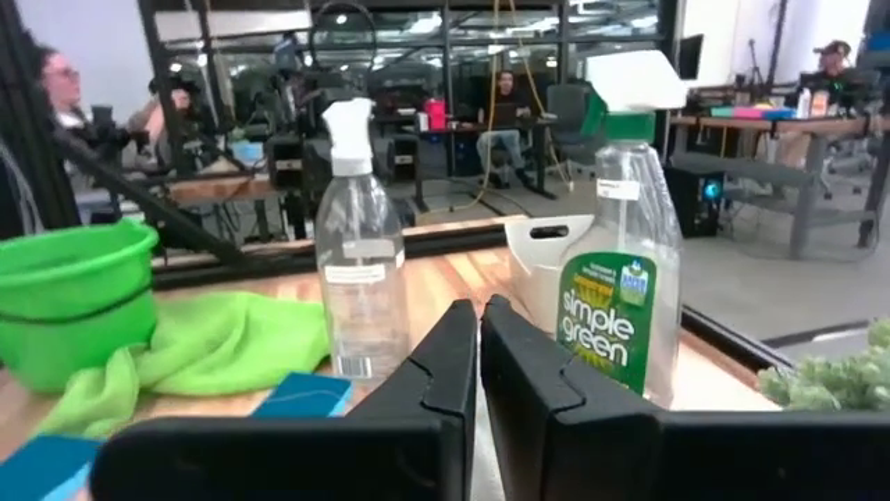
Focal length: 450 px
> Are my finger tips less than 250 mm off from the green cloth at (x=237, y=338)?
No.
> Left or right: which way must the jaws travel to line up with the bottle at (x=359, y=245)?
Left, I think.
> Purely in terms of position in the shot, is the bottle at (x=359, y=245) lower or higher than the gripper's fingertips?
In the shot, the bottle at (x=359, y=245) appears higher than the gripper's fingertips.
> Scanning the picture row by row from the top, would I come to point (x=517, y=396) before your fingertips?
No.
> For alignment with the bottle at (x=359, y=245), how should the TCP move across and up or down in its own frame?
Move 81 mm to the left and 76 mm down.
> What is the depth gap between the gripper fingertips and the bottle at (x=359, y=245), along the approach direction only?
Estimated 258 mm.
